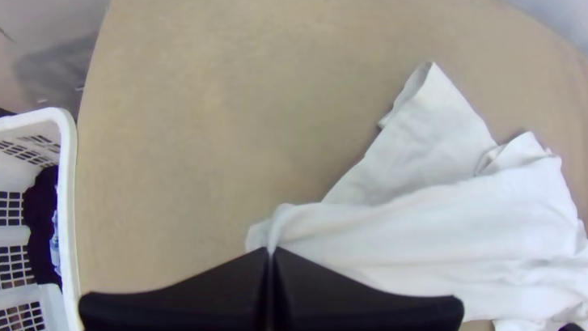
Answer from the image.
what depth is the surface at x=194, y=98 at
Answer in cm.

approximately 26.4 cm

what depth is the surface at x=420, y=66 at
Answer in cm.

approximately 26.0 cm

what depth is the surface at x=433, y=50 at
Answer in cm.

approximately 28.6 cm

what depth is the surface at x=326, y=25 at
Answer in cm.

approximately 28.2 cm

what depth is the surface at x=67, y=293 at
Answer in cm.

approximately 21.3 cm

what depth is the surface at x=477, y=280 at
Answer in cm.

approximately 22.1 cm

